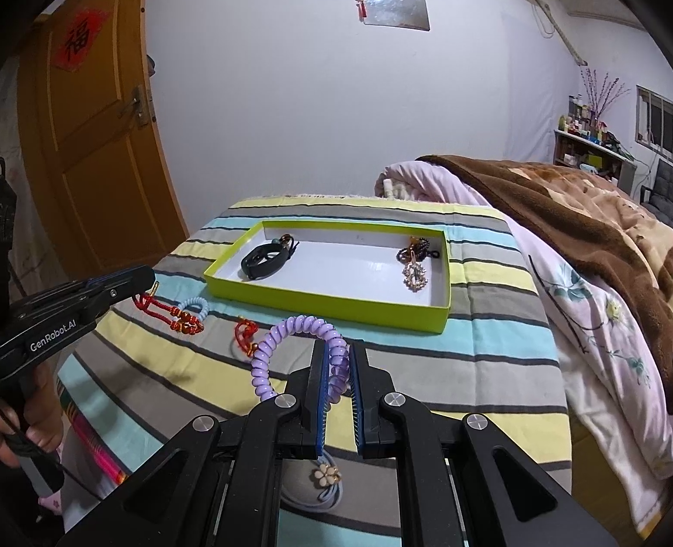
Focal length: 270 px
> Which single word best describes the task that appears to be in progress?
Sorting
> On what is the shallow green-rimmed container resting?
The container is resting on a surface covered with a striped cloth.
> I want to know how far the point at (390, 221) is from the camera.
43.0 cm
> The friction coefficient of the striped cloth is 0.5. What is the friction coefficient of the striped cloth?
The friction coefficient of the striped cloth is 0.5.
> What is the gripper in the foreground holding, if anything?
A purple coiled band
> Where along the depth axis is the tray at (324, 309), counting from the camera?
26.1 cm
